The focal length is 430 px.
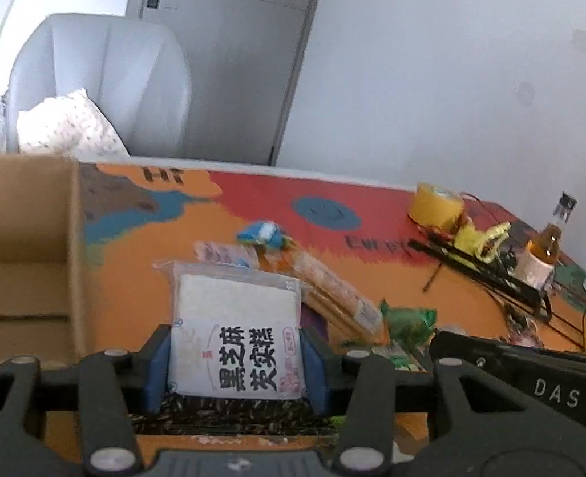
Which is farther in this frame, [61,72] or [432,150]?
[432,150]

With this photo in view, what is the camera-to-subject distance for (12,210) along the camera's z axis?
0.904 feet

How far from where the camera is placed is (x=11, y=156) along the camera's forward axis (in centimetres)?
25.9

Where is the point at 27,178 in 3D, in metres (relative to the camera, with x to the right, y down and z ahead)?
(-0.197, -0.045, 0.271)

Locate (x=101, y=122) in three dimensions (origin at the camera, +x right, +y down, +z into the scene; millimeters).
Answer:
(-458, -283, 926)

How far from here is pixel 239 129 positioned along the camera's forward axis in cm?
209.2

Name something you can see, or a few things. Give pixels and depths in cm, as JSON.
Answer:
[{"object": "white snack packet", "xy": [237, 337], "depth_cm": 14.2}]

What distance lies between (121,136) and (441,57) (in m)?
0.940

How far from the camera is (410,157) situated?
50.68 inches

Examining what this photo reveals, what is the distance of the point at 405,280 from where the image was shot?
1.528 feet

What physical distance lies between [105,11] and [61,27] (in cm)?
85.6

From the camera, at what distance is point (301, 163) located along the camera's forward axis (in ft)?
6.456

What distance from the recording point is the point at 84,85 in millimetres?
934

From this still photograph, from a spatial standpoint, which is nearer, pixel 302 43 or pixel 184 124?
pixel 184 124

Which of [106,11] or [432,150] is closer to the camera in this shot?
[432,150]

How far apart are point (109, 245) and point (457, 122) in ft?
3.332

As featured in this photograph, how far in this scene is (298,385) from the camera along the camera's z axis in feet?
0.441

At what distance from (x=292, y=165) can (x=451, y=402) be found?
2.027 m
